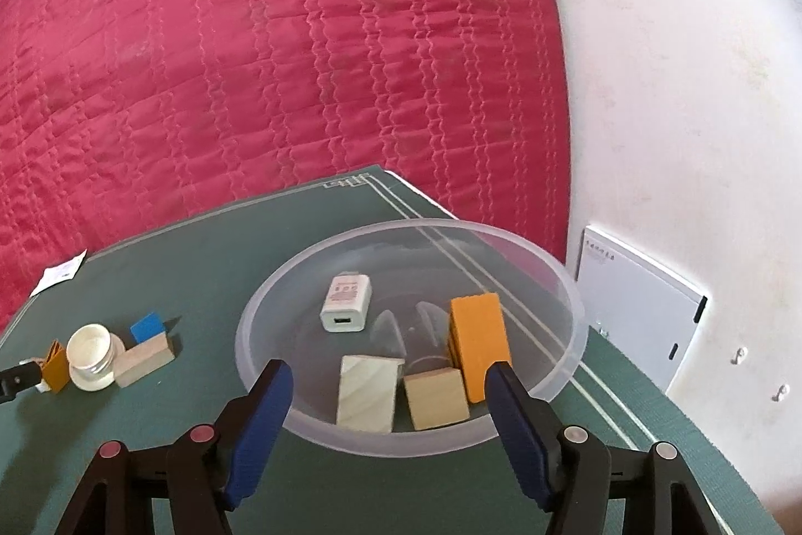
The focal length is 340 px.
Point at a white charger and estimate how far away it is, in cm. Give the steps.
Position in the image: (344, 313)
Edges: (326, 298), (368, 307)
Size in the image = sqrt((368 - 326)^2 + (307 - 298)^2) = 43 px
Actual size ≈ 3.2 cm
Depth = focal length * actual size / size in the image = 340 * 3.2 / 43 = 25.3 cm
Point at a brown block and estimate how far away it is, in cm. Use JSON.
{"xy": [132, 365], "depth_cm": 21.2}
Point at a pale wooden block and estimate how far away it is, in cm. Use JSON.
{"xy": [436, 396], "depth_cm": 16.9}
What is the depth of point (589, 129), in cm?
67.6
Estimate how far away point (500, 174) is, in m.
0.709
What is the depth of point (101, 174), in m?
0.471
